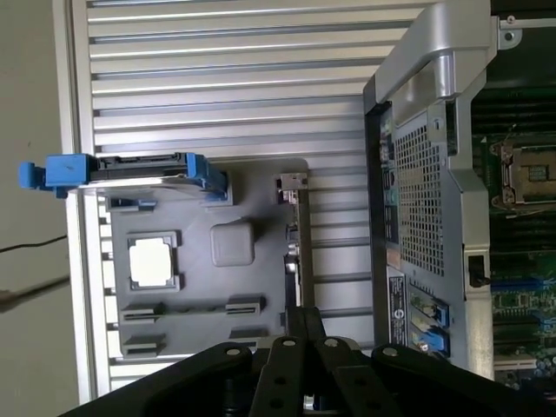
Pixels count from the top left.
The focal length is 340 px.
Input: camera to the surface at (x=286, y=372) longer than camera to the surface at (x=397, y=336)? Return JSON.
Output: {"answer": false}
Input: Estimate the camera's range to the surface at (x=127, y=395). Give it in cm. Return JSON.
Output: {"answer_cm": 8.4}
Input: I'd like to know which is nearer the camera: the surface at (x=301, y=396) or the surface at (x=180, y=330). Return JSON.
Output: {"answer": "surface at (x=301, y=396)"}
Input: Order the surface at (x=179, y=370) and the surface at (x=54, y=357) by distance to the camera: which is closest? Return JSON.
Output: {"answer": "surface at (x=179, y=370)"}
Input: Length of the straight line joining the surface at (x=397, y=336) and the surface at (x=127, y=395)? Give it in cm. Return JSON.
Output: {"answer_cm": 33.5}
